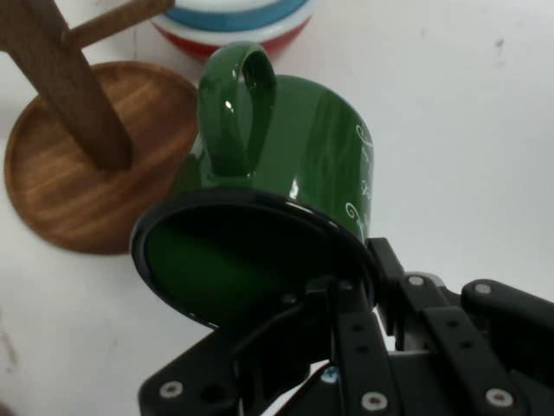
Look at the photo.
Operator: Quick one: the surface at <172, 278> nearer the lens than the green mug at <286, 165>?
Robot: no
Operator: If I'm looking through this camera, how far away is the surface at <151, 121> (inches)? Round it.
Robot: 15 in
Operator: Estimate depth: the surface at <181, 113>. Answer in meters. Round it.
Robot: 0.38 m
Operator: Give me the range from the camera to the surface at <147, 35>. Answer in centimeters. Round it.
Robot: 41 cm
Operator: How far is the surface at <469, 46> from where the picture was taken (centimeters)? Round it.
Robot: 43 cm
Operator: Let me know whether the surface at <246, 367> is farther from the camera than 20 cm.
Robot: no
